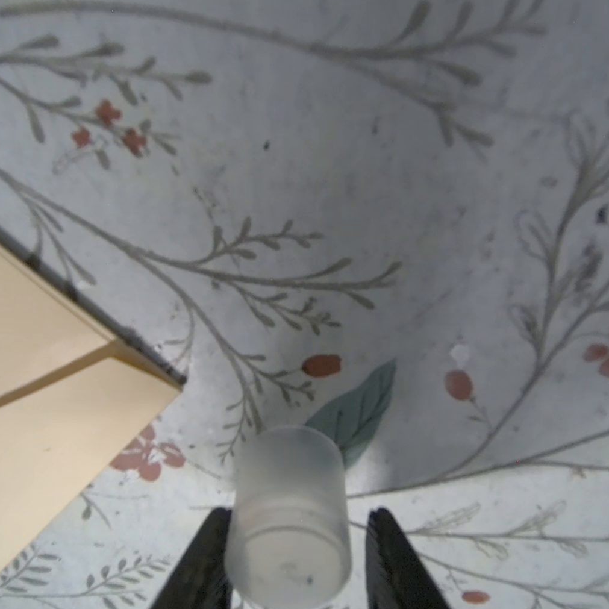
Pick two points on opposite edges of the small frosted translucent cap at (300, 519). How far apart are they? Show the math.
Physical size ~ 2.3 cm
Opposite edges: (232, 512), (348, 524)
Size in pixels = sqrt((348 - 232)**2 + (524 - 512)**2) = 117 px
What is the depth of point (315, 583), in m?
0.076
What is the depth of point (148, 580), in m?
0.118
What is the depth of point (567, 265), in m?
0.079
